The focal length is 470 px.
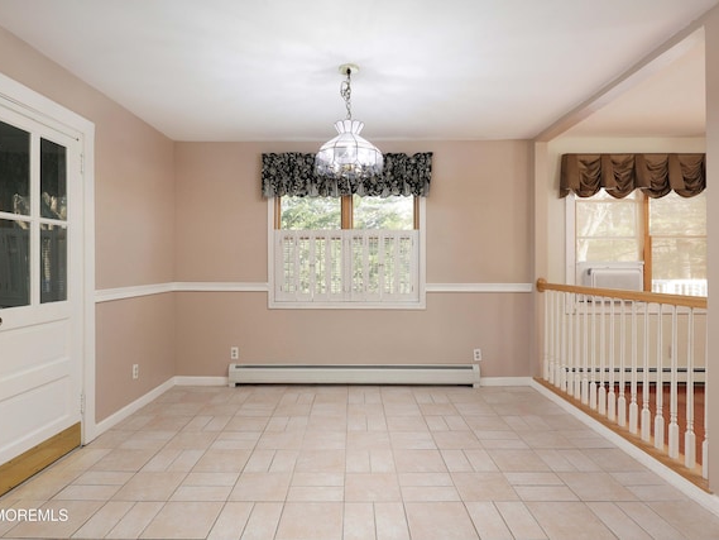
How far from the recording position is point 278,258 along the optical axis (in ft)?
15.0

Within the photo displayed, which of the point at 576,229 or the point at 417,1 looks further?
the point at 576,229

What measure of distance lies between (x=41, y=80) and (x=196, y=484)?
95.3 inches

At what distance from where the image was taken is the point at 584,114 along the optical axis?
3.66 metres

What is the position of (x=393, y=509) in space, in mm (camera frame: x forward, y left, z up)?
(2269, -163, -1150)

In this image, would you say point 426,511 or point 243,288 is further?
point 243,288

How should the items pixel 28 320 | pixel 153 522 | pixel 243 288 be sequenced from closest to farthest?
pixel 153 522
pixel 28 320
pixel 243 288

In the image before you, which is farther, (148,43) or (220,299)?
(220,299)

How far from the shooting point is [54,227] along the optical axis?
275 centimetres

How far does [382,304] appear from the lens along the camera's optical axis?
4594 millimetres

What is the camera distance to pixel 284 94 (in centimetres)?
333

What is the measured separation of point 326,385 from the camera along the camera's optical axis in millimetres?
4555

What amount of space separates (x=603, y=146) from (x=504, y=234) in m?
1.33

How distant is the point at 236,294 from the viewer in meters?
4.59

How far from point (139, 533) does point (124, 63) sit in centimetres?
257

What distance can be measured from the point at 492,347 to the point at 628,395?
4.13 ft

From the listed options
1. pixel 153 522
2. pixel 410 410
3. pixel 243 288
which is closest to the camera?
pixel 153 522

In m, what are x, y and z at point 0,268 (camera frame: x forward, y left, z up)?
(2.32, 1.81, 0.01)

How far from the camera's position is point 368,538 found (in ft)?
6.64

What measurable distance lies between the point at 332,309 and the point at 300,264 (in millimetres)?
539

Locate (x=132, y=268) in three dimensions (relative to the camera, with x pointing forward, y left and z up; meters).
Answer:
(3.70, 1.81, 0.01)

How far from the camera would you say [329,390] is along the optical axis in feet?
14.4

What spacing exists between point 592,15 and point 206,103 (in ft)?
8.41
